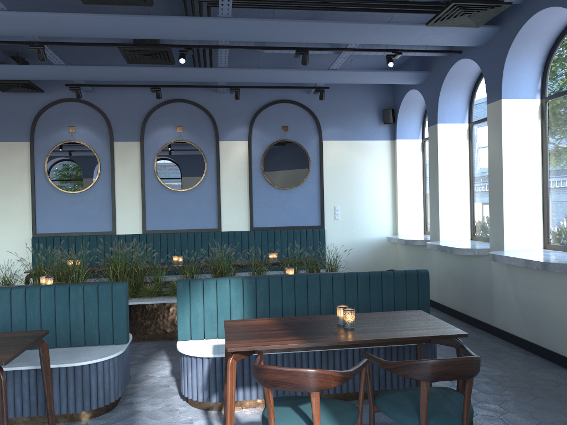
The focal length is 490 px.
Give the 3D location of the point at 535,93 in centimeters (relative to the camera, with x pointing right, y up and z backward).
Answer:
(281, 133, -549)

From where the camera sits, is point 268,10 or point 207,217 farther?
point 207,217

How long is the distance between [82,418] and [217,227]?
16.0 feet

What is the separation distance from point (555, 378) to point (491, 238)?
1839 millimetres

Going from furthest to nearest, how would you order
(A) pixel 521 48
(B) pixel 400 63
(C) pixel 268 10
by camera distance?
1. (B) pixel 400 63
2. (C) pixel 268 10
3. (A) pixel 521 48

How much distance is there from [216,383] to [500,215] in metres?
3.67

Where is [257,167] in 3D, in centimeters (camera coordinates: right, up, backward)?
(-44, 76, -839)

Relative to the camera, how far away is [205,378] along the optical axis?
3692 mm

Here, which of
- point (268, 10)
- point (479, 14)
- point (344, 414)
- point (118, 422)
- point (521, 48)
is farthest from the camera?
point (268, 10)

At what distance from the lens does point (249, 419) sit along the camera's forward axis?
11.7ft

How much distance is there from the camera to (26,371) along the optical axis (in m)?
3.50

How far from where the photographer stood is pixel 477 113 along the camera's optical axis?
22.6 feet

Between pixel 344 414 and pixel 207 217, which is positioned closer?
pixel 344 414

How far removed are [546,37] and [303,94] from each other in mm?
4106

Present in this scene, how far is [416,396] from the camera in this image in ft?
8.79

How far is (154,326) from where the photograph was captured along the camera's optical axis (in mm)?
5761

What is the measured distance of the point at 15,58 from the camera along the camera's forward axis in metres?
7.17

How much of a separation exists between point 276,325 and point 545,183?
12.6 feet

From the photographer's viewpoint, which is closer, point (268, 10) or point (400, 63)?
point (268, 10)

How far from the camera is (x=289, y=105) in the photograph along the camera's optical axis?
846 centimetres

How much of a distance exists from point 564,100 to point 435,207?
238cm

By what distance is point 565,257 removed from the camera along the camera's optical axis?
15.4 ft

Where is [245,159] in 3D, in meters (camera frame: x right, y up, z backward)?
(-0.66, 0.91, -8.36)
